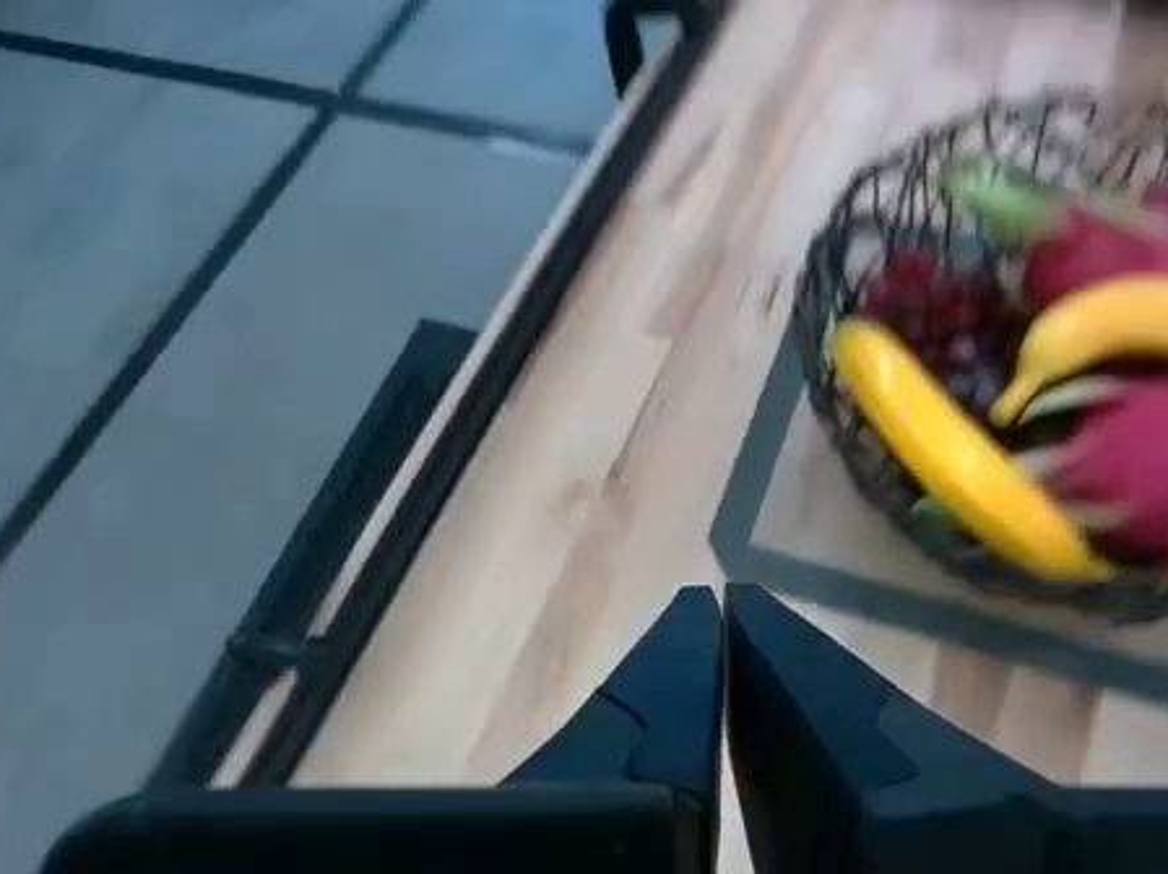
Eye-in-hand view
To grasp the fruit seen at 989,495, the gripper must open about 39 millimeters.
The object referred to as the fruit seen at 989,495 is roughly 178 millimeters long.
